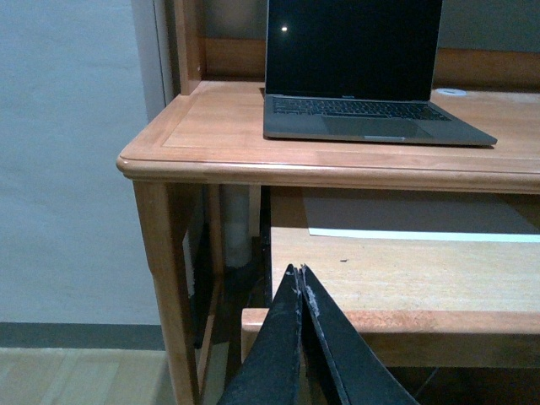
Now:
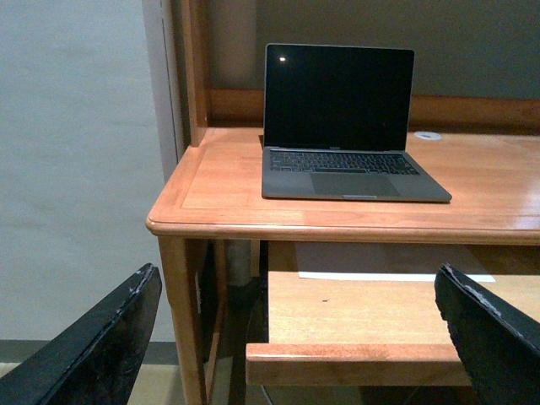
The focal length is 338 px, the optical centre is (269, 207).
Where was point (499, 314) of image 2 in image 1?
on the gripper
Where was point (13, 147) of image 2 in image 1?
out of view
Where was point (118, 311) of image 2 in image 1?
on the gripper
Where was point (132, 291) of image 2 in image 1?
on the gripper
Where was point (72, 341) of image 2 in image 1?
on the gripper
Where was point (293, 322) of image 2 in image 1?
hidden
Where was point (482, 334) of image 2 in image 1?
on the gripper
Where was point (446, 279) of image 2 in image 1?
on the gripper
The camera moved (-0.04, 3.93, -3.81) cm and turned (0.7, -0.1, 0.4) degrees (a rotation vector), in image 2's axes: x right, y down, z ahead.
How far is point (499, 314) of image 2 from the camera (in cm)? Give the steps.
In image 1: it moves with the camera, so can't triangulate
Estimated depth ≈ 7.6 cm
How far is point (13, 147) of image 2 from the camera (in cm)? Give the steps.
In image 1: out of view, so can't triangulate
Estimated depth ≈ 67.7 cm
